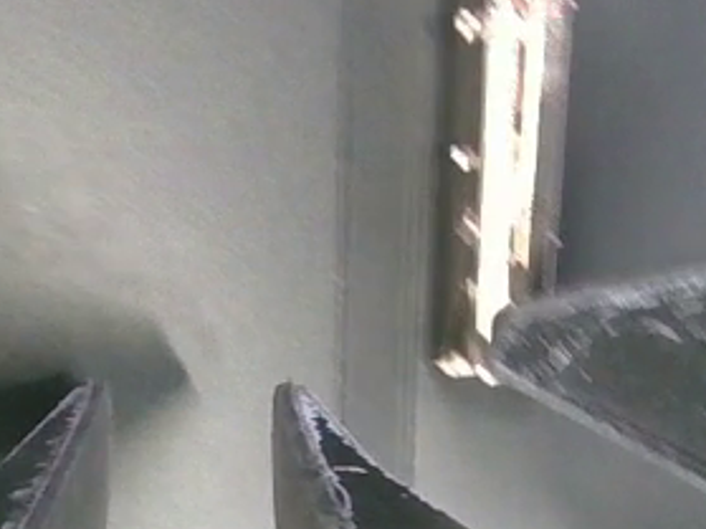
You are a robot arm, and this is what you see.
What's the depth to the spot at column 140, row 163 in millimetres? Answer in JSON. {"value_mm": 148}
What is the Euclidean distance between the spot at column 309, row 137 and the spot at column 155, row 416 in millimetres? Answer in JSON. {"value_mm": 54}
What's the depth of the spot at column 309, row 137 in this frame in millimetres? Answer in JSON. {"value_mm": 170}
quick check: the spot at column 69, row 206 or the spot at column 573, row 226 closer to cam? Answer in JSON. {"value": "spot at column 69, row 206"}
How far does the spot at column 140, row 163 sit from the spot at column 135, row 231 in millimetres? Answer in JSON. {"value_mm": 10}
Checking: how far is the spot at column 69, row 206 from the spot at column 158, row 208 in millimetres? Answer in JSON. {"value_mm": 15}
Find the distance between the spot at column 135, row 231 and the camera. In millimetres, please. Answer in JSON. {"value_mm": 149}
